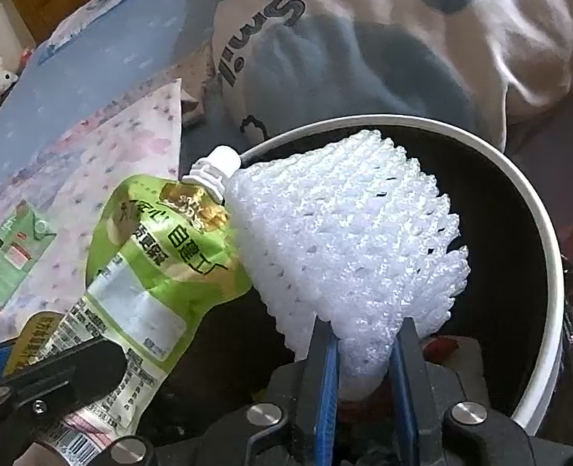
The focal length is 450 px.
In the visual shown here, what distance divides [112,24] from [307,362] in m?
1.541

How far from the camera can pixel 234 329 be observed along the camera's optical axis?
0.691 feet

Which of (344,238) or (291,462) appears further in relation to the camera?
(344,238)

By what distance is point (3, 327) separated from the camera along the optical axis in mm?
272

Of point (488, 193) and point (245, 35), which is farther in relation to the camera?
point (245, 35)

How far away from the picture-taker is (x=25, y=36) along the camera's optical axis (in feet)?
6.587

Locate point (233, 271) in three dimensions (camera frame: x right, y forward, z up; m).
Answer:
(-0.020, 0.168, -0.014)

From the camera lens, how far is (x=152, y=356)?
0.158 meters

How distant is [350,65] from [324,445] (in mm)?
300

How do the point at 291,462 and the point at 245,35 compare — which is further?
the point at 245,35

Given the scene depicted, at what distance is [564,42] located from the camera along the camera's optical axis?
251 mm

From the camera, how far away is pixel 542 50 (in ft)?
0.835

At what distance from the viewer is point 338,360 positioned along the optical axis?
0.094m

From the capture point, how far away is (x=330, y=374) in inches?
3.27

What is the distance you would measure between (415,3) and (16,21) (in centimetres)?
252.2

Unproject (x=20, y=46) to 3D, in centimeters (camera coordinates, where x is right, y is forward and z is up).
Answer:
(-156.1, 204.2, 101.0)

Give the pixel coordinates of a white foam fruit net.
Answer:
[350,246]

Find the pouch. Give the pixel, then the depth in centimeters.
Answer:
(154, 282), 16.0 centimeters

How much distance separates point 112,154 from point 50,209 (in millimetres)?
75
